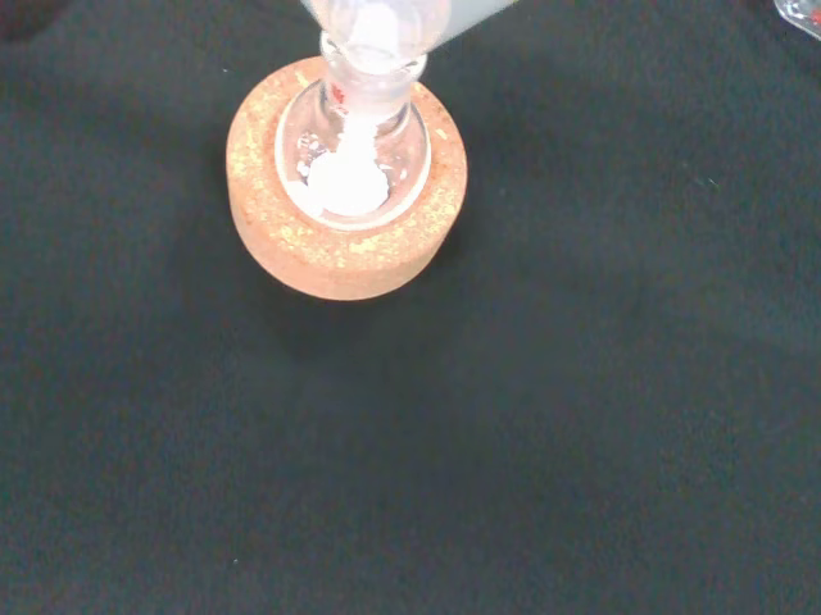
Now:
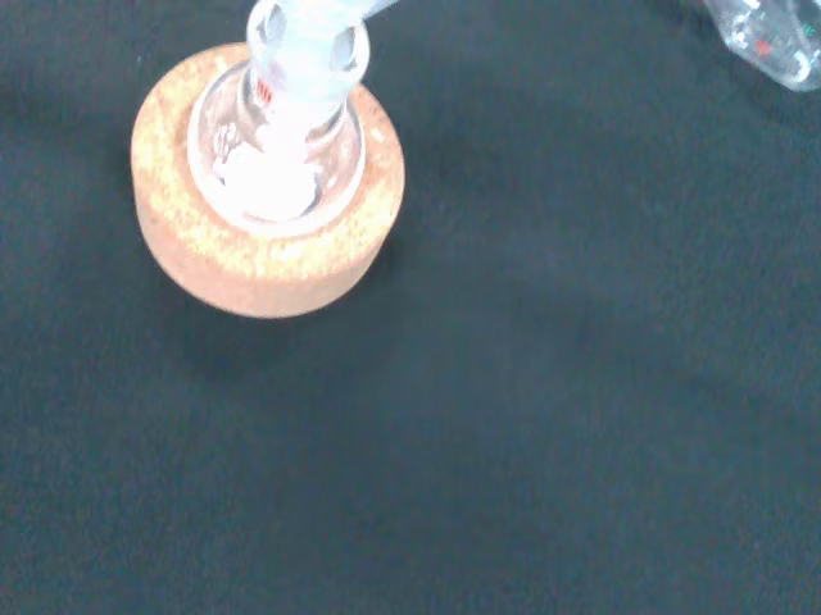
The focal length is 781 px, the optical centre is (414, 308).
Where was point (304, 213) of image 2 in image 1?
[378, 208]
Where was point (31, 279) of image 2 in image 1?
[145, 275]
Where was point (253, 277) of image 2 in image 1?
[335, 268]
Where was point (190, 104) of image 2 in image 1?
[275, 117]
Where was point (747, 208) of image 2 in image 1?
[800, 177]
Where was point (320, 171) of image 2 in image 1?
[390, 168]
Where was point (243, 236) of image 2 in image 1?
[325, 233]
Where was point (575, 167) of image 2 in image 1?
[629, 146]
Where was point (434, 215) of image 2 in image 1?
[494, 200]
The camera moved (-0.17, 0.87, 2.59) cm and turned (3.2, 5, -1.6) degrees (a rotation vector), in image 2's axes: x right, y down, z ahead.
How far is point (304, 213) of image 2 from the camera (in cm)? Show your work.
In image 1: (378, 208)
Lens distortion: small
With the camera's turn undone = (378, 208) rotated by (-3.2, -5, 1.6) degrees = (312, 250)
Shift in y = 250 - 213 = 37 px
Pixels from centre = 250 - 308 = -58 px
Depth = (focal length · move down - pixels from centre · move ahead) / shift = (781 · 0.87 - (-58) · 2.59) / 37 = (679.47 - (-150.22)) / 37 = 829.69 / 37 = 22.4 cm
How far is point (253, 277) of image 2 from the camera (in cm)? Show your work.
In image 1: (335, 268)
Lens distortion: small
With the camera's turn undone = (335, 268) rotated by (-3.2, -5, 1.6) degrees = (266, 308)
Shift in y = 308 - 277 = 31 px
Pixels from centre = 308 - 308 = 0 px
Depth = (focal length · move down - pixels from centre · move ahead) / shift = (781 · 0.87 - 0 · 2.59) / 31 = (679.47 - 0) / 31 = 679.47 / 31 = 21.9 cm
